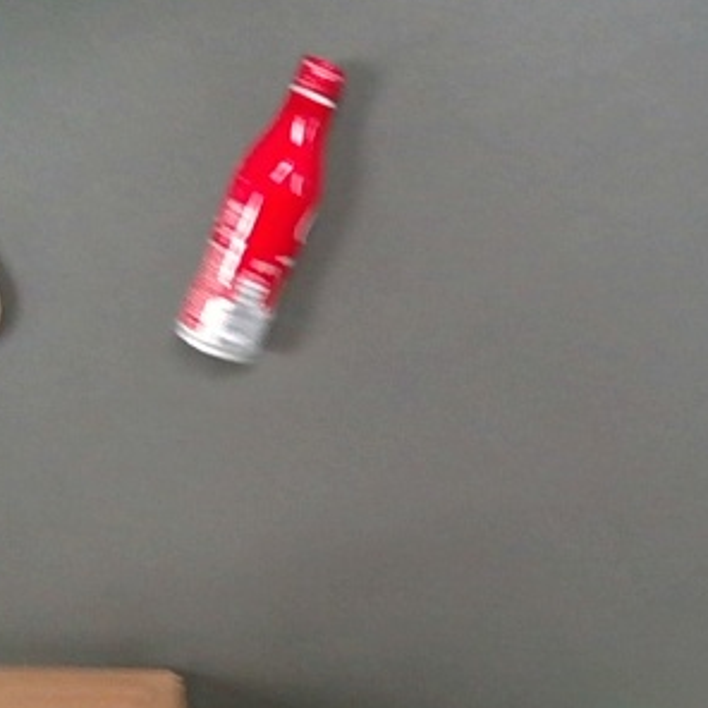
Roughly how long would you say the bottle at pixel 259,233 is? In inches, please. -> Looks like 7.6 inches.
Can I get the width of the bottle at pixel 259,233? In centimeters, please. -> Just about 5.2 centimeters.
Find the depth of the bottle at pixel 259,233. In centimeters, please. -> Its depth is about 56.4 centimeters.
